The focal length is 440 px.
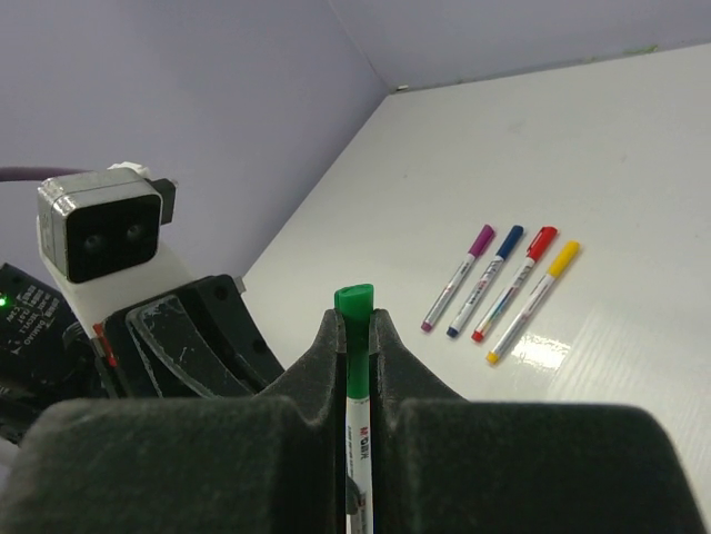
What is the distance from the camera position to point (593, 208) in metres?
0.435

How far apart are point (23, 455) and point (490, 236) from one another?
492 millimetres

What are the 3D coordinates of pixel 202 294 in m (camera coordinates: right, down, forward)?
(-0.074, 0.010, 0.201)

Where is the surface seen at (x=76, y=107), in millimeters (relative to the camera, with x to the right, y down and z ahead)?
(-417, -240, 625)

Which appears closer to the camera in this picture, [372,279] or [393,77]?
[372,279]

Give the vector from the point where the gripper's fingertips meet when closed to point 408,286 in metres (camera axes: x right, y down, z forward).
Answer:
(0.056, 0.000, 0.376)

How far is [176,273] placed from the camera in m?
0.213

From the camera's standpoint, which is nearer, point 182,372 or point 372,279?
point 182,372

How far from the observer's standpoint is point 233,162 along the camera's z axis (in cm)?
77.9

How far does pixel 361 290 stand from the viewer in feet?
0.456

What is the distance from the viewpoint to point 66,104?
617 mm

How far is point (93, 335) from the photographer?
0.186 metres

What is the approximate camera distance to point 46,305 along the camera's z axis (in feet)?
0.746

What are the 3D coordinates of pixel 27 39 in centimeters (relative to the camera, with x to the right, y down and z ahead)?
(-44.9, -31.2, 57.8)

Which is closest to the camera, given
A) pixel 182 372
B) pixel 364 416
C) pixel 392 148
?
pixel 364 416

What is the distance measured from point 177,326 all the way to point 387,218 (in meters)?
0.477

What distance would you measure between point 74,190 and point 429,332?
36.1 cm

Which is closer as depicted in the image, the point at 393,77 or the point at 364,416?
the point at 364,416

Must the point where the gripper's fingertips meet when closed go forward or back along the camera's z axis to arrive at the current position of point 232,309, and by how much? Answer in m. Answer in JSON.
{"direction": "forward", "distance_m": 0.058}

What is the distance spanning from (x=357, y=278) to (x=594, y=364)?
322 millimetres

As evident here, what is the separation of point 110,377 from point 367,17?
80.9cm

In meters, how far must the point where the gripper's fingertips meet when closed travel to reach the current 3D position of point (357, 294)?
0.016

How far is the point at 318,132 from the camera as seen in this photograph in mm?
863

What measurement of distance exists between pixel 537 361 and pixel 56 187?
1.174 feet

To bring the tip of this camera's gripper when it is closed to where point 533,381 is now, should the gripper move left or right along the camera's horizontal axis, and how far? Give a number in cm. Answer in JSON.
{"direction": "right", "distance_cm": 14.6}

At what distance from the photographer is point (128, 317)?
0.181 meters

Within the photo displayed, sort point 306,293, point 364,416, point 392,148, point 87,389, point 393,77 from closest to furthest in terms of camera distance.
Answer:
point 364,416 → point 87,389 → point 306,293 → point 392,148 → point 393,77
